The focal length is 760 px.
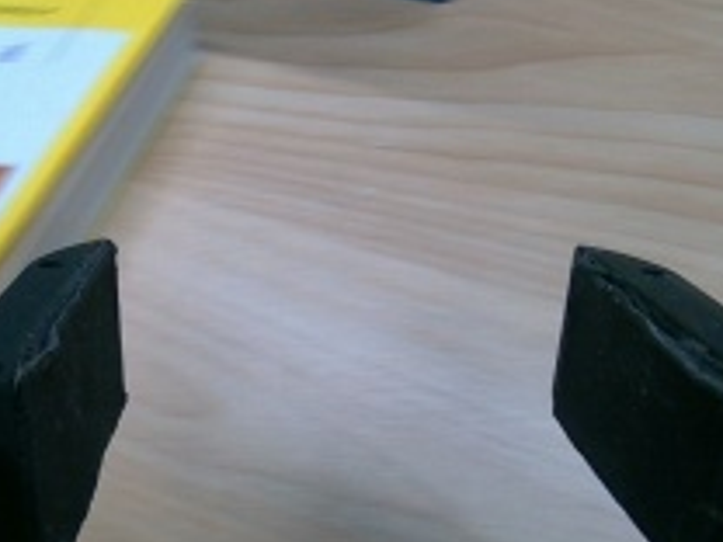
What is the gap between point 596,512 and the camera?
135 millimetres

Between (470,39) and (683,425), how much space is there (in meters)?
0.154

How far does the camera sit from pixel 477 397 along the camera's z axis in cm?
14.8

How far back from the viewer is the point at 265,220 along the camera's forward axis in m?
0.174

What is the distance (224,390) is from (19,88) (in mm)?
90

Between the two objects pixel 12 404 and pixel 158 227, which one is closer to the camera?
pixel 12 404

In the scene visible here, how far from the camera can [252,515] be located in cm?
13.5

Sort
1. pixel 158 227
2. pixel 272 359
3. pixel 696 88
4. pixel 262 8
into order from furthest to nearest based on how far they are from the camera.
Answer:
pixel 262 8 → pixel 696 88 → pixel 158 227 → pixel 272 359

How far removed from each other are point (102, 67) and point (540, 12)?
0.119 meters

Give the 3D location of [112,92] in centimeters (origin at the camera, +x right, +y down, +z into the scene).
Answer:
(-5.8, -4.2, 17.0)

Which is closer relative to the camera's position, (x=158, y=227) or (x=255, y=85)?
(x=158, y=227)

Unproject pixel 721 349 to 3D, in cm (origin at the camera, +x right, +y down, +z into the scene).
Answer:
(3.3, 0.7, 7.3)

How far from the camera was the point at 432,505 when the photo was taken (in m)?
0.136

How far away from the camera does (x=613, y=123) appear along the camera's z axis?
0.188 meters

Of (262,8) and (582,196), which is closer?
(582,196)

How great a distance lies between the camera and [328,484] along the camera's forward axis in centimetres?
13.8

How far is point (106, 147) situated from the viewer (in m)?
0.172

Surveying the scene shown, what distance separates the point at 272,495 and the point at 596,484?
0.188 ft

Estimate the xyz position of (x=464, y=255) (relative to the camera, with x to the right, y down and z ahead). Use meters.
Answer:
(0.022, -0.003, 0.167)

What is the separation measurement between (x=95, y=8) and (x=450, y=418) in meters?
0.135

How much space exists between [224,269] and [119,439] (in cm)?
4.4

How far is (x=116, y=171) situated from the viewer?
180 mm

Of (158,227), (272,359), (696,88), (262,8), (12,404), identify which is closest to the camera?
(12,404)
